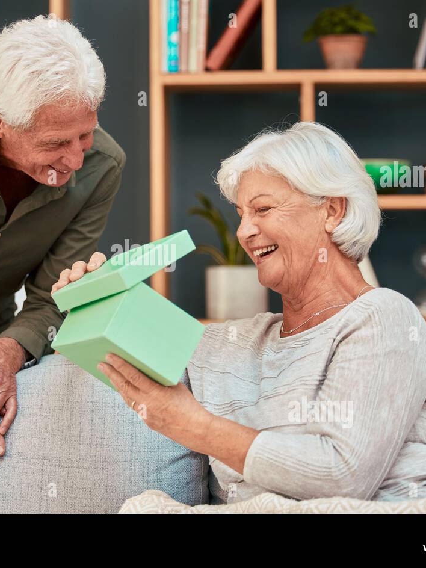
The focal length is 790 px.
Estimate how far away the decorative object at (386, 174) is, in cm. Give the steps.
Endpoints: (365, 168), (411, 168)
True size ≈ 16.9 cm
Size in the image = 411 − 365 = 46 px
Distance from the camera = focal length × true size / size in the image = 790 × 16.9 / 46 = 290.2 cm
